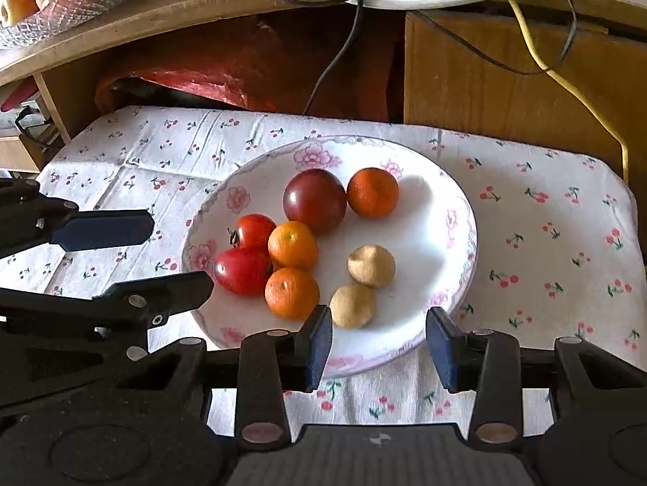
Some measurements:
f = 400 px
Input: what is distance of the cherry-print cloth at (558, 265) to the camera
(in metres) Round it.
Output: 0.24 m
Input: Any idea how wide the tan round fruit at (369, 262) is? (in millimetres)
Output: 27 mm
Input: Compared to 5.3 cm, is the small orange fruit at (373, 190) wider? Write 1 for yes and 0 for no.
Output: 0
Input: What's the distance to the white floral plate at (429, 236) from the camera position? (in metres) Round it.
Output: 0.25 m
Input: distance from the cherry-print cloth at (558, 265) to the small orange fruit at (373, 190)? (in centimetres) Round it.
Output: 13 cm
